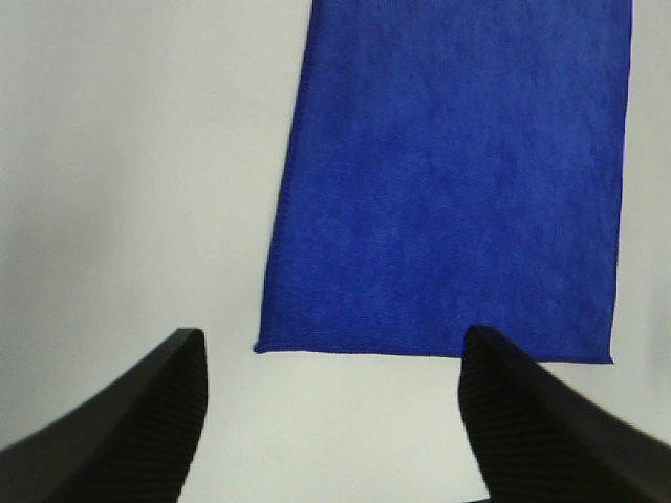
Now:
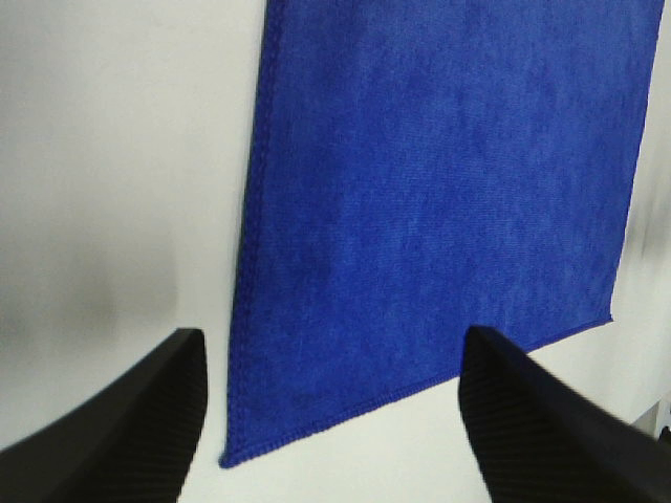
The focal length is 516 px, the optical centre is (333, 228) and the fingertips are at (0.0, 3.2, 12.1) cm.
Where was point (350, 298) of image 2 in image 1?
[346, 268]
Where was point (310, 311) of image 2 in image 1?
[318, 269]
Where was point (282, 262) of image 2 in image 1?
[300, 232]
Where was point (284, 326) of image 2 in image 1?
[300, 273]
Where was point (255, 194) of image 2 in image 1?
[285, 189]
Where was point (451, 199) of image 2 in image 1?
[426, 220]
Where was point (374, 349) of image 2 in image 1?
[365, 310]
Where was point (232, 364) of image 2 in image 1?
[266, 286]
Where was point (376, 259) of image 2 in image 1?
[366, 247]
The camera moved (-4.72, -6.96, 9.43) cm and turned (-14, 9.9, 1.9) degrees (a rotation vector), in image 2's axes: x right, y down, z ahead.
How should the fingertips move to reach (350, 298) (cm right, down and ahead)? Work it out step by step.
In image 1: (346, 268)
Lens distortion: small
Corrected for the turn = (346, 268) rotated by (14, -9.9, -1.9) degrees = (255, 142)
Shift in y = 142 - 298 = -156 px
Pixels from centre = 142 - 228 = -86 px
Depth = (focal length * move down - pixels from centre * move ahead) / shift = (516 * (-6.96) - (-86) * 9.43) / (-156) = (-3591.36 - (-810.98)) / (-156) = -2780.38 / (-156) = 17.8 cm
Right of the camera = (x - centre x) * depth / focal length = (350 - 333) * 17.8 / 516 = 0.6 cm
Down from the camera = (y - centre y) * depth / focal length = (298 - 228) * 17.8 / 516 = 2.4 cm
From the fingertips = (right, down, depth) - fingertips = (0.6, 2.4, 17.8) - (0.0, 3.2, 12.1) = (0.6, -0.8, 5.7) cm
Between the fingers? no
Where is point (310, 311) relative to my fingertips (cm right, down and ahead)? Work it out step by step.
In image 1: (318, 269)
Lens distortion: small
Corrected for the turn = (318, 269) rotated by (14, -9.9, -1.9) degrees = (226, 143)
Shift in y = 143 - 311 = -168 px
Pixels from centre = 143 - 228 = -85 px
Depth = (focal length * move down - pixels from centre * move ahead) / shift = (516 * (-6.96) - (-85) * 9.43) / (-168) = (-3591.36 - (-801.55)) / (-168) = -2789.81 / (-168) = 16.6 cm
Right of the camera = (x - centre x) * depth / focal length = (310 - 333) * 16.6 / 516 = -0.7 cm
Down from the camera = (y - centre y) * depth / focal length = (311 - 228) * 16.6 / 516 = 2.7 cm
From the fingertips = (right, down, depth) - fingertips = (-0.7, 2.7, 16.6) - (0.0, 3.2, 12.1) = (-0.7, -0.5, 4.5) cm
Between the fingers? no
